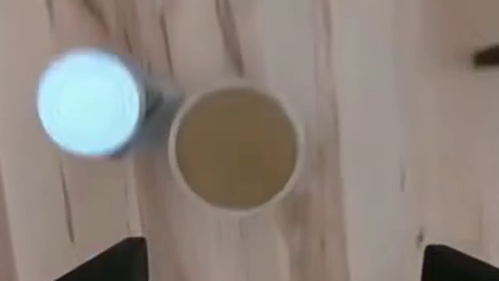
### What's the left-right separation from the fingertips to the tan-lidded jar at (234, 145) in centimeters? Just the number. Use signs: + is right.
-1.4

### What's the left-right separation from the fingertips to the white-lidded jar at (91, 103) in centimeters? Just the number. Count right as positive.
-7.5

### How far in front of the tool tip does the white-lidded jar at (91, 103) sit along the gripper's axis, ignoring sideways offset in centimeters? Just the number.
11.9

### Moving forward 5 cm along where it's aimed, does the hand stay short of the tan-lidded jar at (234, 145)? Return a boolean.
true

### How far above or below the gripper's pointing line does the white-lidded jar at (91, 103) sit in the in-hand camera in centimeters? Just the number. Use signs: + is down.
-0.9

